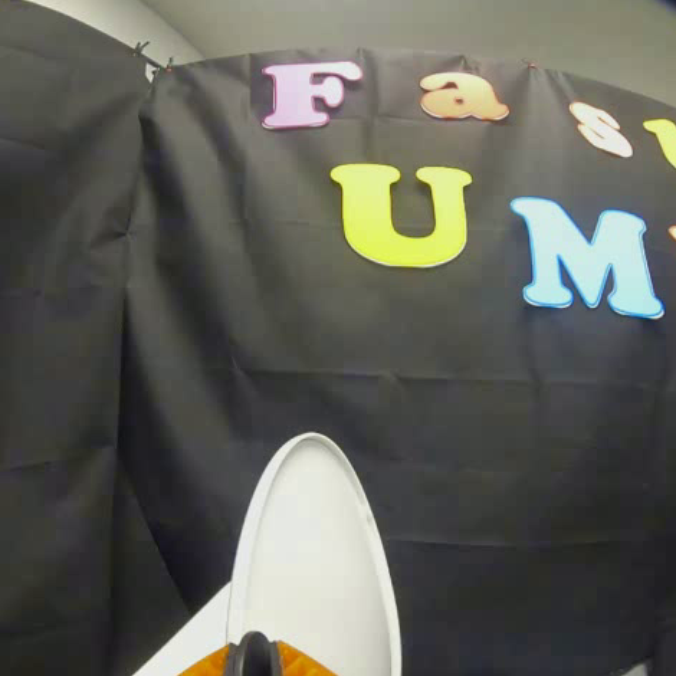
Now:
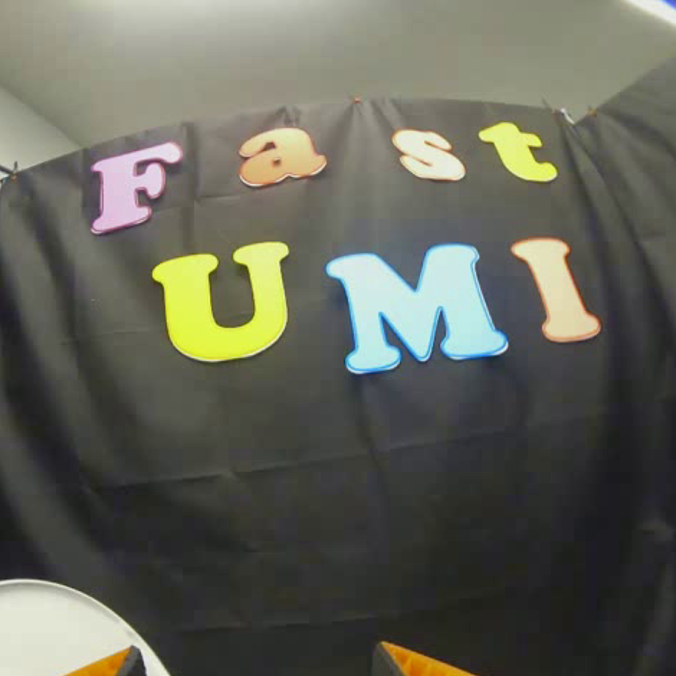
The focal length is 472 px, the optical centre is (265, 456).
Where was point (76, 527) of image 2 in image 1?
[217, 410]
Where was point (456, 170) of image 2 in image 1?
[625, 148]
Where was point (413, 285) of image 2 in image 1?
[588, 238]
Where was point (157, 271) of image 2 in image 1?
[336, 171]
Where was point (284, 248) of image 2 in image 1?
[466, 176]
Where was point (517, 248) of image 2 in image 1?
[674, 230]
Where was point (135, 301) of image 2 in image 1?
[310, 195]
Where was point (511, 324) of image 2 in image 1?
[666, 295]
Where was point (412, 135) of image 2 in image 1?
[585, 108]
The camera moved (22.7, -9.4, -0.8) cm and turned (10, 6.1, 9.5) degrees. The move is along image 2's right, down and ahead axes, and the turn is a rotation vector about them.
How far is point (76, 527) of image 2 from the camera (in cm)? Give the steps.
Match in image 1: (217, 410)
Lens distortion: too large to triangulate
Depth ≈ 109.1 cm
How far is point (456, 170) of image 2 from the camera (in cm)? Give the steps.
Match in image 1: (625, 148)
Lens distortion: too large to triangulate
Depth ≈ 97.3 cm
